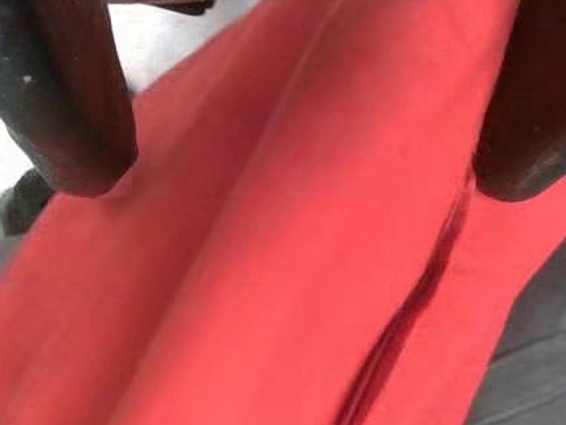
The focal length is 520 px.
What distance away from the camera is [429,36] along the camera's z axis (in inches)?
2.65

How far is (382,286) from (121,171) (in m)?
0.046

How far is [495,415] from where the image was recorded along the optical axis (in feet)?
1.368

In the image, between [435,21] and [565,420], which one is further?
[565,420]

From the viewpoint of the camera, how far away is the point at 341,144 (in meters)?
0.068

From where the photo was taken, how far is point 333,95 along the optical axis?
0.225ft

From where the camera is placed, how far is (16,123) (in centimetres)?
6.5

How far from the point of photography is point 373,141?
68 mm

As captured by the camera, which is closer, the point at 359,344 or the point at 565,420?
the point at 359,344

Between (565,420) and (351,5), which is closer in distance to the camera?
(351,5)

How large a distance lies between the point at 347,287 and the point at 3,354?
76 millimetres

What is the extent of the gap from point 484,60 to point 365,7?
0.018 m

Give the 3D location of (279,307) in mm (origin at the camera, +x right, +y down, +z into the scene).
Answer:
(0, 13, 71)

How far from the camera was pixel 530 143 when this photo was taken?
2.93 inches

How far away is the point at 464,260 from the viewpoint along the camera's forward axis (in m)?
0.097

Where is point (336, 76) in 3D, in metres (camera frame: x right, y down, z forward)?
(0.007, -0.018, 0.069)

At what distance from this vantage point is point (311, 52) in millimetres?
74

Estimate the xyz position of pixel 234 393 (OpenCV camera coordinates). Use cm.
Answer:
(-0.6, 2.4, 7.0)

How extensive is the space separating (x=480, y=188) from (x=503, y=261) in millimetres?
26

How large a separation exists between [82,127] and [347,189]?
0.037 metres
